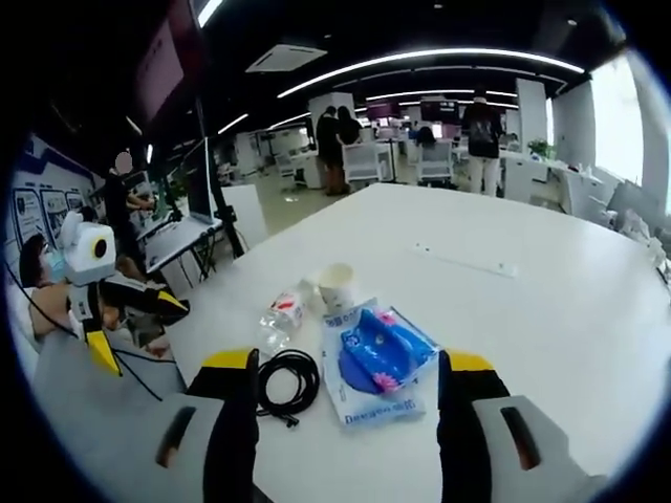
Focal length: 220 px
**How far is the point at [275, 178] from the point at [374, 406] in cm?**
roughly 556.1 cm

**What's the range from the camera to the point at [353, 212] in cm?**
roughly 86.0 cm

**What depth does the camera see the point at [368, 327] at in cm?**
roughly 33.0 cm

